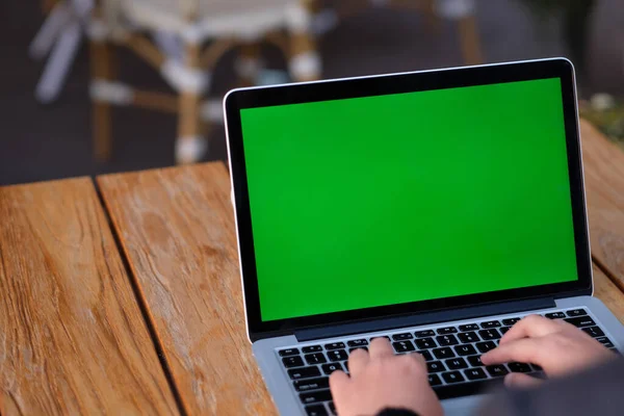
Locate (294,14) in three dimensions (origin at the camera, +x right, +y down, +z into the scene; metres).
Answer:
(-0.05, -0.54, 4.66)

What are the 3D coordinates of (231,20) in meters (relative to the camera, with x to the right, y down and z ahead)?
(-0.22, -0.52, 4.60)

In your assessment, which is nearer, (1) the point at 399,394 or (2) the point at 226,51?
(1) the point at 399,394

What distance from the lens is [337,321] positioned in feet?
5.76

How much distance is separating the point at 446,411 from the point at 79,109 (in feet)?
15.6

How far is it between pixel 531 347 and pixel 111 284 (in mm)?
559

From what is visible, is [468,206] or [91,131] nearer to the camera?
[468,206]

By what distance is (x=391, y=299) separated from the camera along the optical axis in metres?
1.79

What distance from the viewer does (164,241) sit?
6.89ft

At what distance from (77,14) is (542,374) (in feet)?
16.6

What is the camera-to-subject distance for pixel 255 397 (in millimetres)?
1595

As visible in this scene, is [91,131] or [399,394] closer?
[399,394]

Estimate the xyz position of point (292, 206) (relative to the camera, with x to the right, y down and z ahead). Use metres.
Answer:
(-0.02, 0.00, 1.76)

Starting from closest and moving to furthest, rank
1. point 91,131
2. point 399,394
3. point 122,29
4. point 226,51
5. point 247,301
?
point 399,394
point 247,301
point 122,29
point 91,131
point 226,51

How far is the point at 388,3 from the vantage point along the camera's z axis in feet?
24.6

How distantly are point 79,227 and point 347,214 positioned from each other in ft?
1.63

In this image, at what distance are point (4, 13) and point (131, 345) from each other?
622 centimetres

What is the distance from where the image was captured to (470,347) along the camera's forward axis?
5.55 ft

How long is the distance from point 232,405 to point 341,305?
0.23 metres

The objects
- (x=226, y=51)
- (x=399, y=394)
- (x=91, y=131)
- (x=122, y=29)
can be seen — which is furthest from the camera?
(x=226, y=51)

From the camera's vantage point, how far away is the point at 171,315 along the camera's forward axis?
1.83 meters

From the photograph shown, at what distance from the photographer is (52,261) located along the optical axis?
6.58ft

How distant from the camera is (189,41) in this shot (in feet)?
14.9
